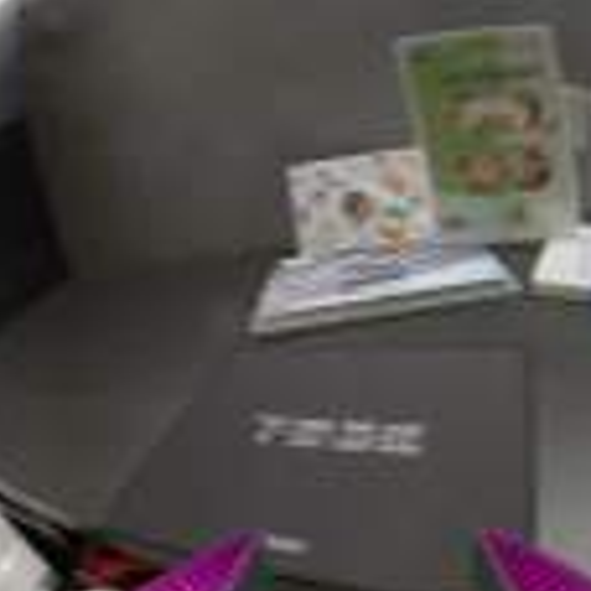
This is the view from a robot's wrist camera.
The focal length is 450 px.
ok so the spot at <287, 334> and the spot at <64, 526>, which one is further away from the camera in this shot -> The spot at <287, 334> is farther.
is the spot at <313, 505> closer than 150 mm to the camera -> No
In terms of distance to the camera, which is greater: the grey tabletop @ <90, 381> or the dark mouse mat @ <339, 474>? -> The more distant is the grey tabletop.
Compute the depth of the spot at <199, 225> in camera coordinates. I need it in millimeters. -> I'd say 878 mm.
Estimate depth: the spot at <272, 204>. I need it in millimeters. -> Looks like 802 mm.
